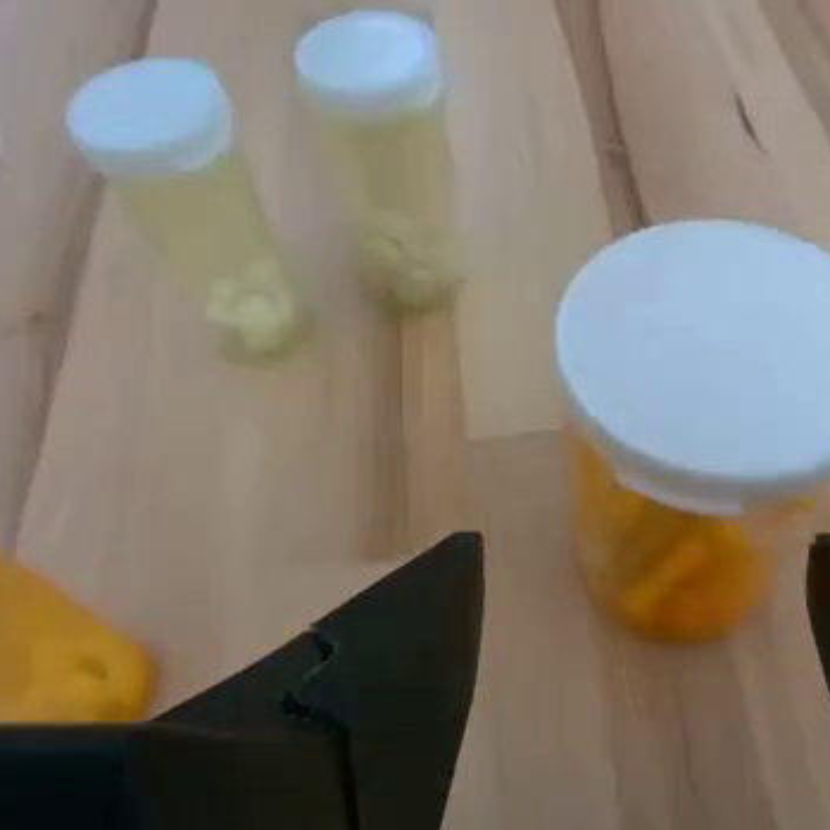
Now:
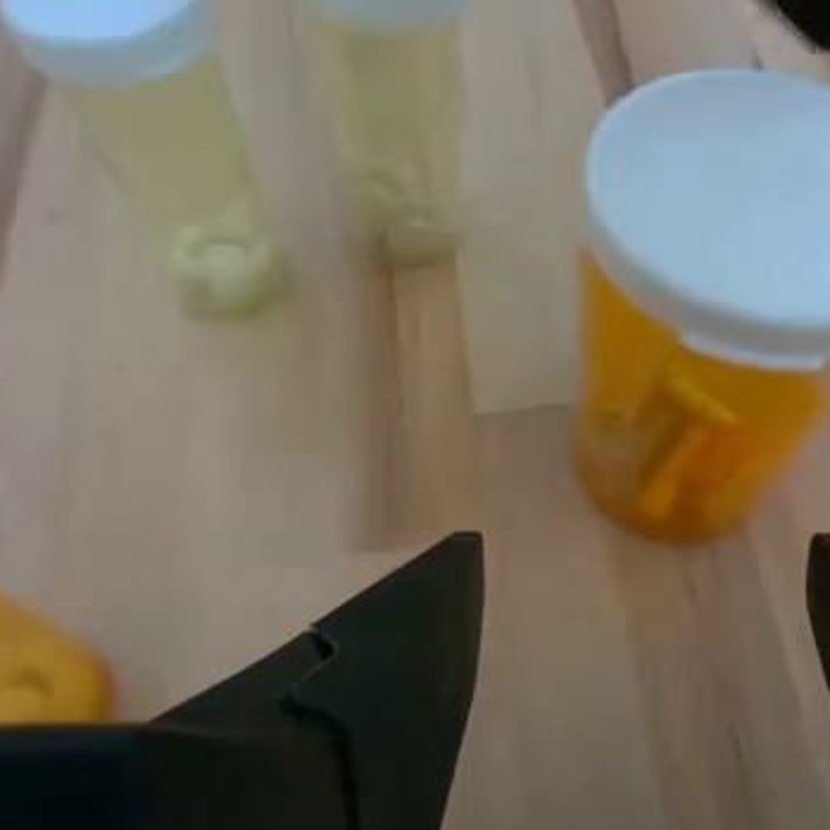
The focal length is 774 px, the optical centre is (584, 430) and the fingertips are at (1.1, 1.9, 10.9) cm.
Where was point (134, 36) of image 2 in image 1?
[169, 143]
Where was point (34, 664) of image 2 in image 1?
[95, 654]
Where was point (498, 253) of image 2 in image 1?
[494, 295]
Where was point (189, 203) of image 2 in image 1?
[220, 266]
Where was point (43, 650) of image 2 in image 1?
[104, 643]
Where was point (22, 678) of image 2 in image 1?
[85, 666]
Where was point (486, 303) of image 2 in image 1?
[481, 340]
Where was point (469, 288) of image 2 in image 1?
[466, 325]
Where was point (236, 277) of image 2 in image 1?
[265, 326]
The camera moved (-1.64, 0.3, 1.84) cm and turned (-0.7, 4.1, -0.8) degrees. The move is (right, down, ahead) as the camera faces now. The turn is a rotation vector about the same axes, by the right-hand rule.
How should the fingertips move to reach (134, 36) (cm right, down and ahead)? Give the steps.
Same point in image 1: (169, 143)
Lens distortion: small
Corrected for the turn = (169, 143) rotated by (0.7, -4.1, 0.8) degrees = (97, 113)
Shift in y = 113 - 36 = 77 px
Pixels from centre = 113 - 430 = -317 px
Depth = (focal length × move down - pixels from centre × move ahead) / shift = (774 × 0.3 - (-317) × 1.84) / 77 = (232.2 - (-583.28)) / 77 = 815.48 / 77 = 10.6 cm
Right of the camera = (x - centre x) × depth / focal length = (134 - 584) × 10.6 / 774 = -6.2 cm
Down from the camera = (y - centre y) × depth / focal length = (36 - 430) × 10.6 / 774 = -5.4 cm
Offset = (right, down, depth) - fingertips = (-6.2, -5.4, 10.6) - (1.1, 1.9, 10.9) = (-7.3, -7.3, -0.3) cm
Is that point where the fingertips would close? no
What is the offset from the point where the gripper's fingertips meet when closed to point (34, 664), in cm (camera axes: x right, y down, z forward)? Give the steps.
Same point in image 1: (95, 654)
Lens distortion: small
Corrected for the turn = (95, 654) rotated by (0.7, -4.1, 0.8) degrees = (12, 647)
Shift in x = 12 - 34 = -22 px
Pixels from centre = 12 - 584 = -572 px
Depth = (focal length × move right - pixels from centre × move ahead) / shift = (774 × (-1.64) - (-572) × 1.84) / (-22) = (-1269.36 - (-1052.48)) / (-22) = -216.88 / (-22) = 9.9 cm
Right of the camera = (x - centre x) × depth / focal length = (34 - 584) × 9.9 / 774 = -7.0 cm
Down from the camera = (y - centre y) × depth / focal length = (664 - 430) × 9.9 / 774 = 3.0 cm
Offset = (right, down, depth) - fingertips = (-7.0, 3.0, 9.9) - (1.1, 1.9, 10.9) = (-8.1, 1.1, -1.0) cm
Is that point where the fingertips would close? no
